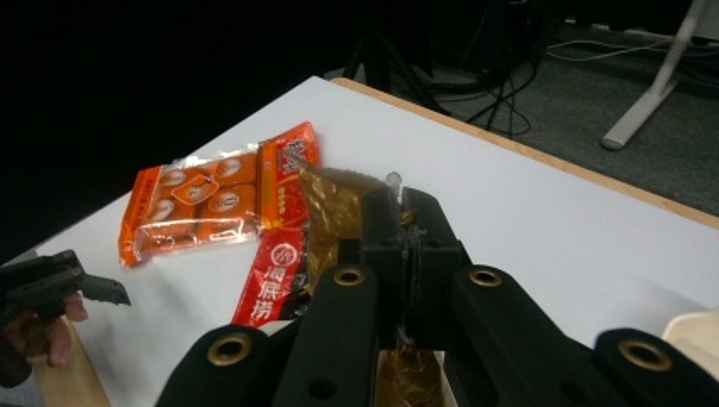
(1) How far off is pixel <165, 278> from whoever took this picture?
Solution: 16.5 inches
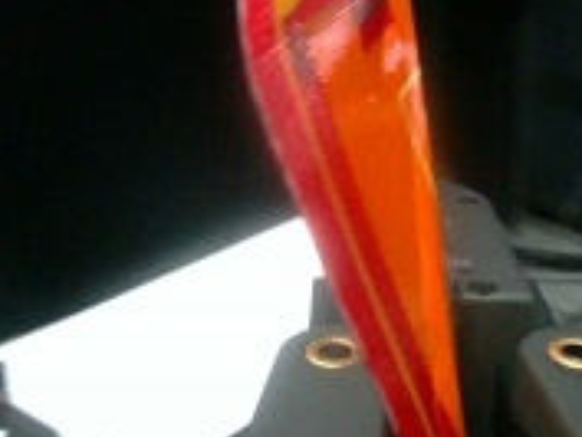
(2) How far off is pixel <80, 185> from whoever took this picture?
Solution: 51.2 inches
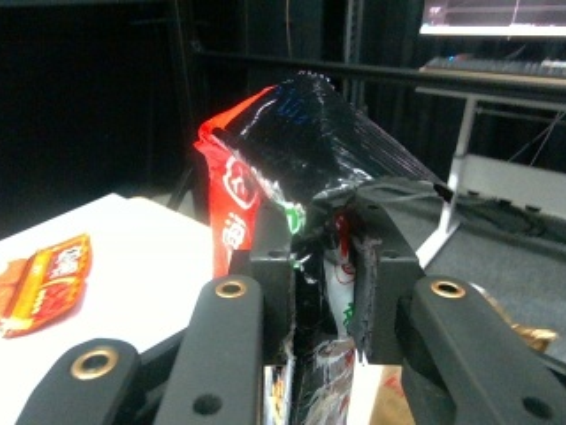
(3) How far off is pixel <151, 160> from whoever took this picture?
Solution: 63.4 inches
